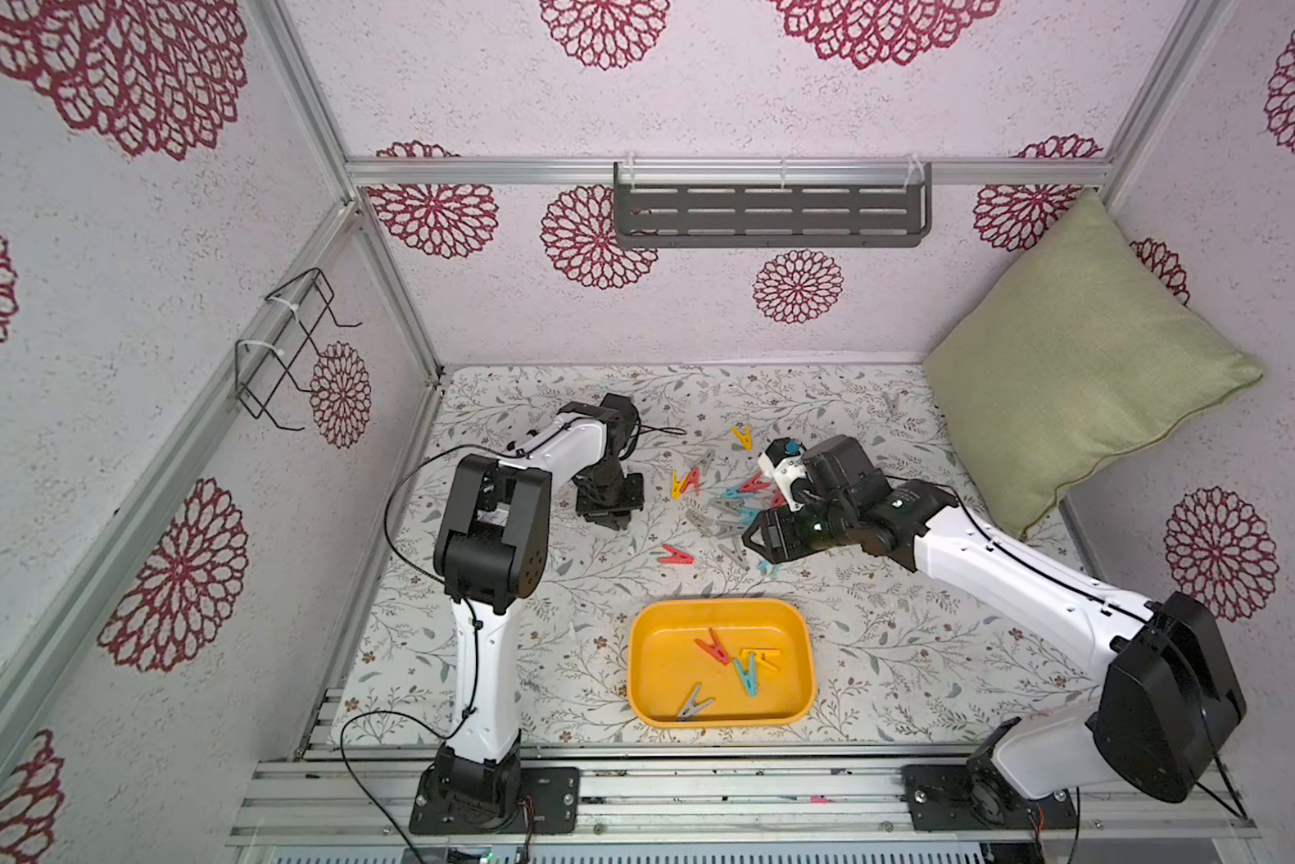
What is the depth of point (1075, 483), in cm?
90.7
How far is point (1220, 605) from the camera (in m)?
0.791
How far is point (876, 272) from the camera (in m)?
1.133
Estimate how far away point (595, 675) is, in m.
0.858
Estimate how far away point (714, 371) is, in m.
1.242
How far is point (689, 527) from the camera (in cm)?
100.8
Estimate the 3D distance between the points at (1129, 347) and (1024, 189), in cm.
34.4
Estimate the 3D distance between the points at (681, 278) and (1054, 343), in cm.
62.2
